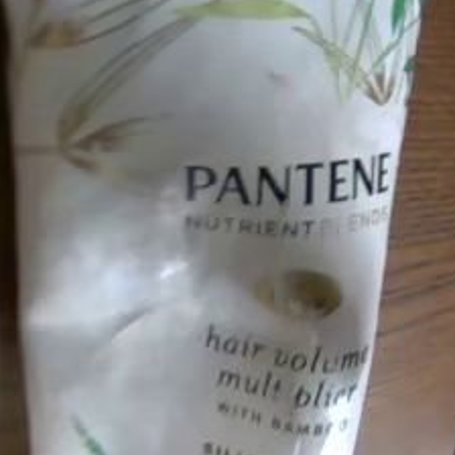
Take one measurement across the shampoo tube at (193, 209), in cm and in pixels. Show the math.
True size: about 5.4 cm
Edges: (19, 209), (391, 209)
Size in pixels = 391 - 19 = 372 px
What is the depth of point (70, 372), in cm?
10.8
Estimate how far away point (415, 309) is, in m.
0.189
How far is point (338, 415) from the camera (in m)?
0.101
